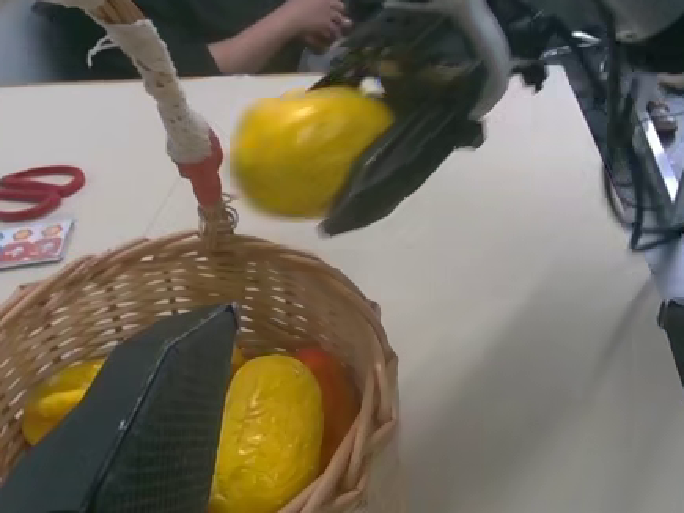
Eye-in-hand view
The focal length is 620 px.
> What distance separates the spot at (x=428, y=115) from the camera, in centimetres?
23.8
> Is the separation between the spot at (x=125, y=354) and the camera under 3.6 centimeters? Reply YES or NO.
NO.
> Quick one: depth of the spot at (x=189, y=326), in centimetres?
8.5
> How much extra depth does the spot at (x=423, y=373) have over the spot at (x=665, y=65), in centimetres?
5.5
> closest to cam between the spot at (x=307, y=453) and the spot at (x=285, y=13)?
spot at (x=307, y=453)
